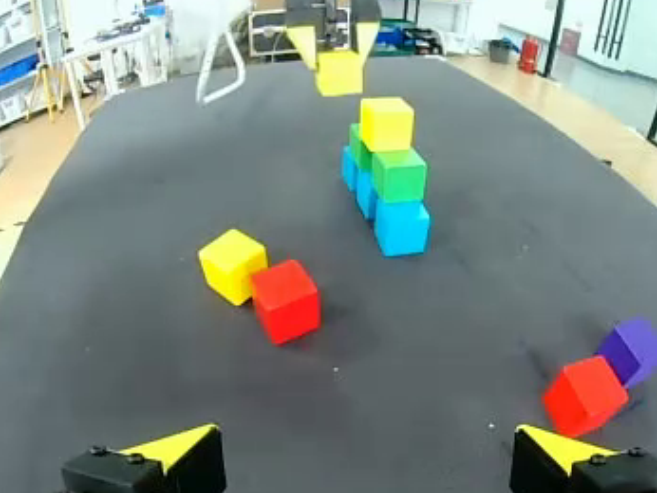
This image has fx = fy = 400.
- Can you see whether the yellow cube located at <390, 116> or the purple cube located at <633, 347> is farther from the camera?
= yellow cube
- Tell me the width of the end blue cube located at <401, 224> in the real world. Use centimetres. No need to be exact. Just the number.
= 4
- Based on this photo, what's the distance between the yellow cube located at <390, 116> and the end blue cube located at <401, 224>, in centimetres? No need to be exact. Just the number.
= 7
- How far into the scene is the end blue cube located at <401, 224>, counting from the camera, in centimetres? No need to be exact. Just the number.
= 27
